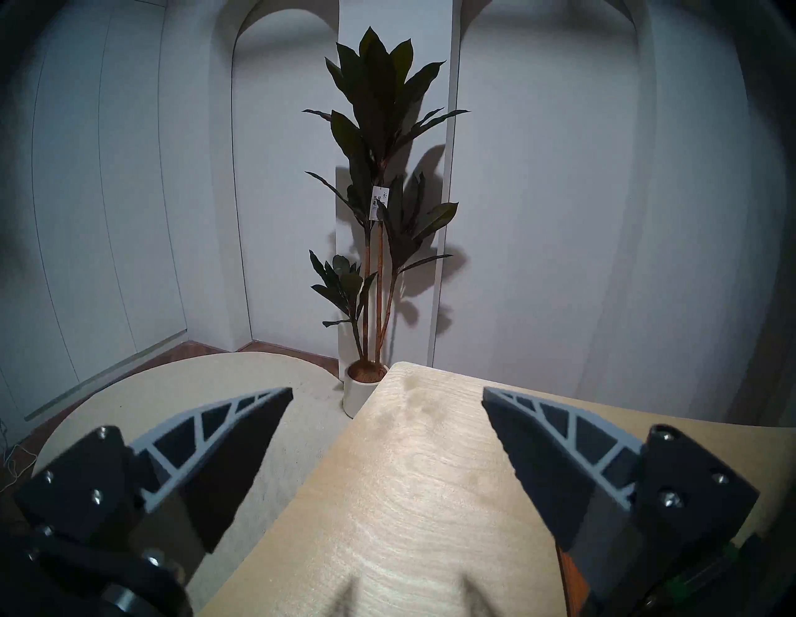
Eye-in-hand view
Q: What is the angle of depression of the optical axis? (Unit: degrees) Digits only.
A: 22
